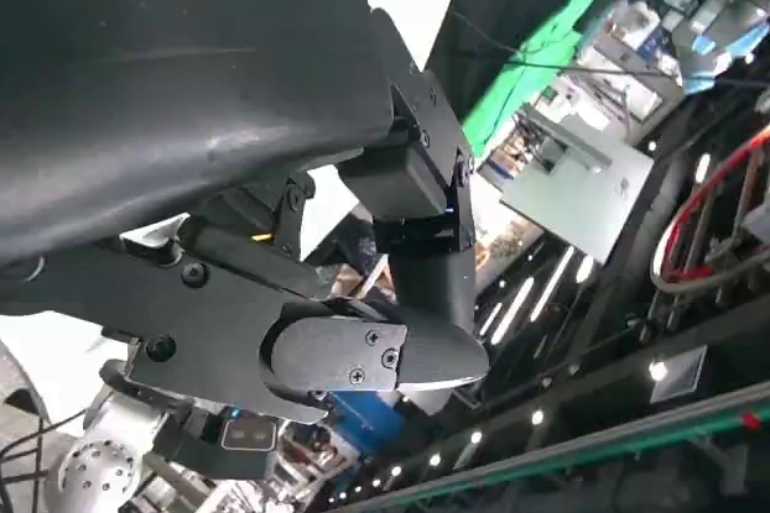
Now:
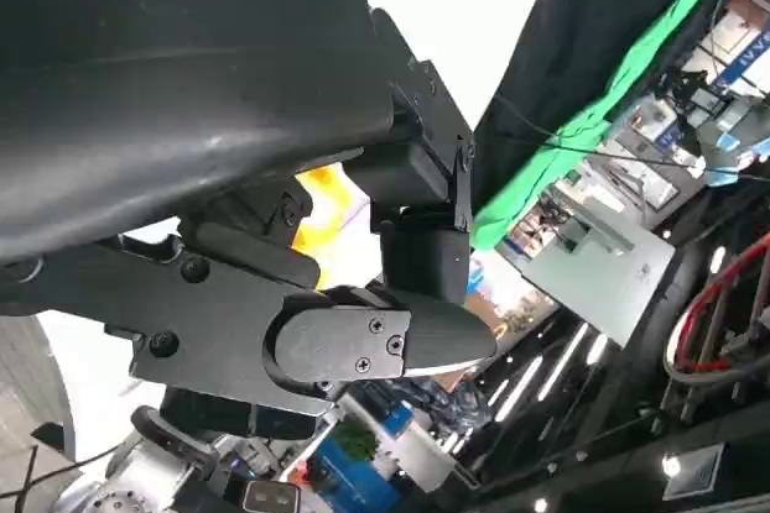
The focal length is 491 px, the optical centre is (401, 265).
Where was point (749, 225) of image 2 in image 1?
[734, 130]
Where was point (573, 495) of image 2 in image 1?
[567, 405]
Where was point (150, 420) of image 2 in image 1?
[118, 373]
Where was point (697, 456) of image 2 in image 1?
[682, 359]
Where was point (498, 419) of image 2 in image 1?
[493, 341]
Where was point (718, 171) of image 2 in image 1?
[694, 77]
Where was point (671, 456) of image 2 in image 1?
[658, 362]
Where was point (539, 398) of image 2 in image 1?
[531, 319]
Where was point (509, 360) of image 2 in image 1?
[501, 284]
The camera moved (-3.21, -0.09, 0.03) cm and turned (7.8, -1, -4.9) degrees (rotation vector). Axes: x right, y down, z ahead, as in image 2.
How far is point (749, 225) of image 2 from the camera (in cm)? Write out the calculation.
Match in image 1: (734, 130)
Lens distortion: small
Corrected for the turn = (734, 130) rotated by (-7.8, 1, 4.9) degrees = (746, 227)
Shift in x = 746 - 749 = -3 px, too small to triangulate
Depth ≈ 437.7 cm
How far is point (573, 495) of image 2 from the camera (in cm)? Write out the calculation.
Match in image 1: (567, 405)
Lens distortion: small
Corrected for the turn = (567, 405) rotated by (-7.8, 1, 4.9) degrees = (569, 497)
Shift in x = 569 - 573 = -4 px, too small to triangulate
Depth ≈ 342.3 cm
